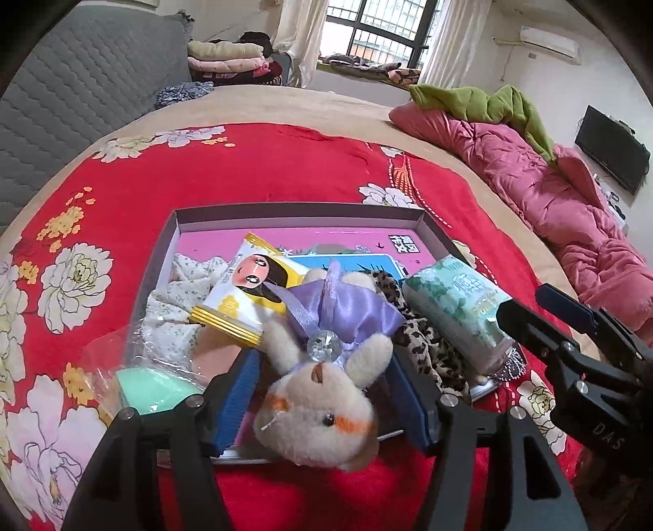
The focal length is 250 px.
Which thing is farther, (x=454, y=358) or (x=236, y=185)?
(x=236, y=185)

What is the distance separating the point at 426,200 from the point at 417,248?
0.457 feet

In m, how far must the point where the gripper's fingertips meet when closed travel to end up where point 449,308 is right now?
0.077

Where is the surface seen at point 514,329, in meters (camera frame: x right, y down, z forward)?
(0.102, 0.023, 0.104)

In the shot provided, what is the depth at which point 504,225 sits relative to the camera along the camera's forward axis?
44.9cm

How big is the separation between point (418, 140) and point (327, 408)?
949 millimetres

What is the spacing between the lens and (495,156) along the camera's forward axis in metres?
0.607

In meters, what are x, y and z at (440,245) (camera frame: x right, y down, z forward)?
(0.139, -0.048, 0.274)

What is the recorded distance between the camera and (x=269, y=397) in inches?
3.88

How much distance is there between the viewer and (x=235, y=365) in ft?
0.316

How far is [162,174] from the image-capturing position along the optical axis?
284 mm

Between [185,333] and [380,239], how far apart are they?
225 millimetres

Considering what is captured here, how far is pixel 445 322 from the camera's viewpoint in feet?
0.442

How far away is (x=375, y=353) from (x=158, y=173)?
0.374m

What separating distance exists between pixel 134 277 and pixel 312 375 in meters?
0.191

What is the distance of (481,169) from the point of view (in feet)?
2.156

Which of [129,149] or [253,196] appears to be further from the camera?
[129,149]

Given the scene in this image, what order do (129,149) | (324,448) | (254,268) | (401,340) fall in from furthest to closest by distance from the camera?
(129,149)
(254,268)
(401,340)
(324,448)

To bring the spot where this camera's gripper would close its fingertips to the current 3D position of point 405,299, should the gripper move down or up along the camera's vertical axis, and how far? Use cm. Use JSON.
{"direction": "up", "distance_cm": 2.6}

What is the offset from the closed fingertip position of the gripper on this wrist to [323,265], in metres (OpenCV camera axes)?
(0.000, -0.054, 0.107)

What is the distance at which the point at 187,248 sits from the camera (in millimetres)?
221

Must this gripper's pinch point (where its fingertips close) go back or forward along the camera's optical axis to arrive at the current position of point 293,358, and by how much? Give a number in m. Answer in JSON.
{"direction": "back", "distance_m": 0.022}

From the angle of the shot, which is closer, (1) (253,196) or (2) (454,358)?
(2) (454,358)

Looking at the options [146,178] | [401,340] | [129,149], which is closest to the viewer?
[401,340]

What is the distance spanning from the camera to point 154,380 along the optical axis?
0.093 meters

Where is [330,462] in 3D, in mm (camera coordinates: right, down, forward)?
(3, 75, 88)

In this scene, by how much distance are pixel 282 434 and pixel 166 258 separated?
186mm
